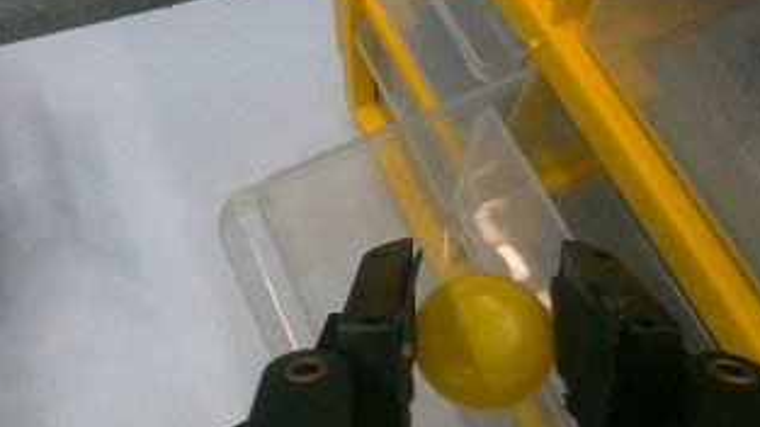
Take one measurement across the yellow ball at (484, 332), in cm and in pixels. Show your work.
Real span ~ 2.2 cm
Edge pixels: (484, 272), (484, 408)
Span in pixels = 408 - 272 = 136 px
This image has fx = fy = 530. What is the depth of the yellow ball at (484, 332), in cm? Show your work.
Depth = focal length * real span / span in pixels = 530 * 2.2 / 136 = 8.6 cm
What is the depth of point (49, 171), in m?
0.329
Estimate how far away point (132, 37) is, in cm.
36.9
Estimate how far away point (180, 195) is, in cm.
33.4
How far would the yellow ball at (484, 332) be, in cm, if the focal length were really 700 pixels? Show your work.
Depth = focal length * real span / span in pixels = 700 * 2.2 / 136 = 11.3 cm
